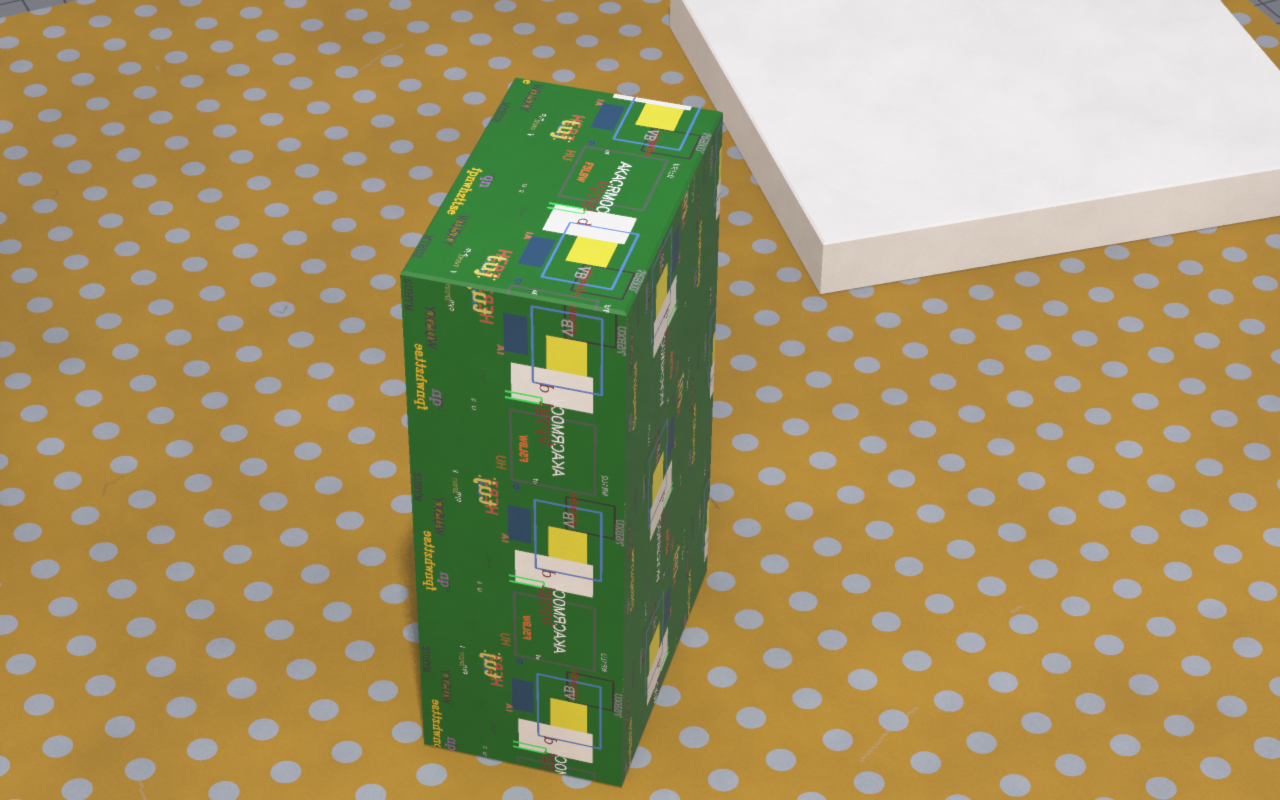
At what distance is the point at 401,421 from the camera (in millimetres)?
948

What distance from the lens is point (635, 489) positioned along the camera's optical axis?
30.10 inches

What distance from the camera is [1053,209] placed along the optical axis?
1.01 metres

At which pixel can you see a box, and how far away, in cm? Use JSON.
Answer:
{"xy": [562, 423], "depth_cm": 74.3}

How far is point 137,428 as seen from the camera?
0.94 m

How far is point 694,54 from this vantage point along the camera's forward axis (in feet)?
3.63

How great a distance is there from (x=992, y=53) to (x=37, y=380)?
14.74 inches

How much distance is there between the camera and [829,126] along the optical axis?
3.426 ft

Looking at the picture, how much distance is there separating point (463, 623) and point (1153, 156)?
361 millimetres

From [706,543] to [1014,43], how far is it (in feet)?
0.98

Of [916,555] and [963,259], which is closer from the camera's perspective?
[916,555]

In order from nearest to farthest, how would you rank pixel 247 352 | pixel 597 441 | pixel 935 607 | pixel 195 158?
pixel 597 441 → pixel 935 607 → pixel 247 352 → pixel 195 158

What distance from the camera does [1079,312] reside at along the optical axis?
998 mm

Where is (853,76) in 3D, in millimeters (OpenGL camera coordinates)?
(79, 120, -1070)

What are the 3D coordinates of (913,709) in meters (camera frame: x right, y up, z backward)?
(0.080, -0.091, -0.849)

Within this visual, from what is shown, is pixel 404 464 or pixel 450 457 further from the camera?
pixel 404 464

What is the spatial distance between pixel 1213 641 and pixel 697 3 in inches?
14.14

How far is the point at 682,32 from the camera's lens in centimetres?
111.9
